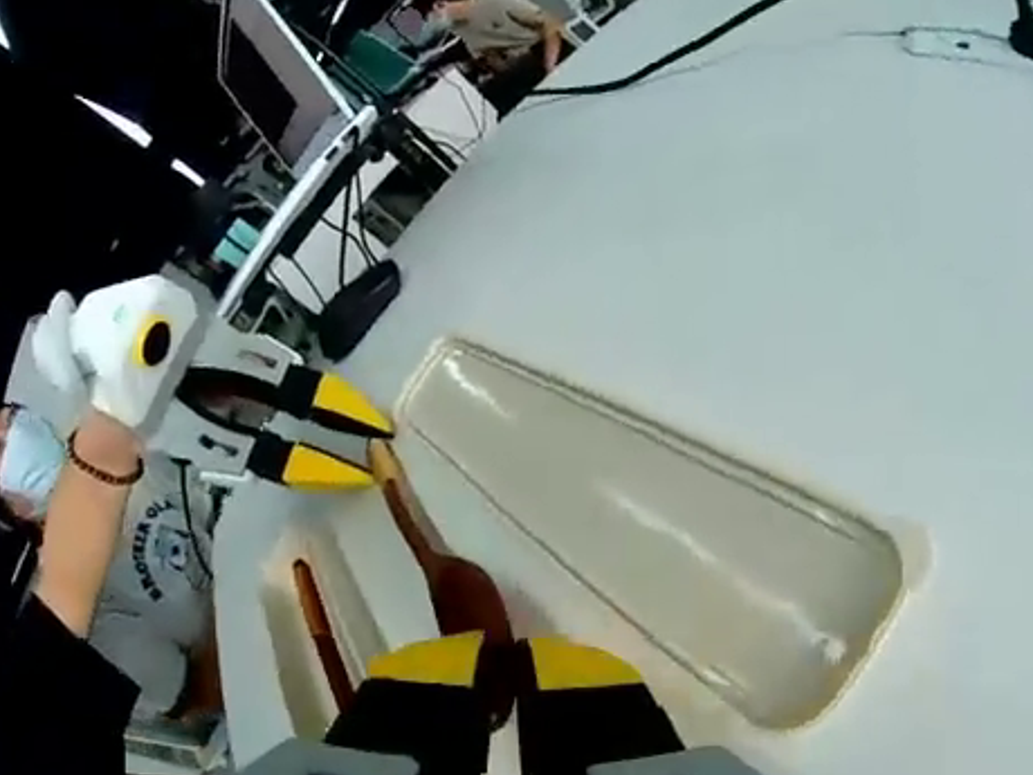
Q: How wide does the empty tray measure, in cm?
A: 5.3 centimetres
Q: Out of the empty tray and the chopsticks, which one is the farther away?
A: The chopsticks
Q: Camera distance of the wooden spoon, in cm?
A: 13.7 centimetres
